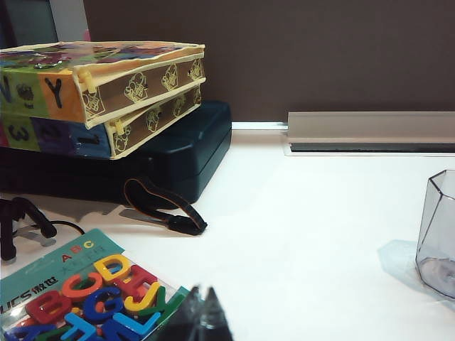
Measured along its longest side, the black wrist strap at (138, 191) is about 4.8 inches.
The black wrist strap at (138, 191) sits 17.1 inches from the camera.
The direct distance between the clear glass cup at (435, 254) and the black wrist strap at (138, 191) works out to 13.5 inches.
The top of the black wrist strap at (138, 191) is 2.2 inches above the tabletop.
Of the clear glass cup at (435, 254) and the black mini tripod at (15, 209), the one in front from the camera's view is the clear glass cup.
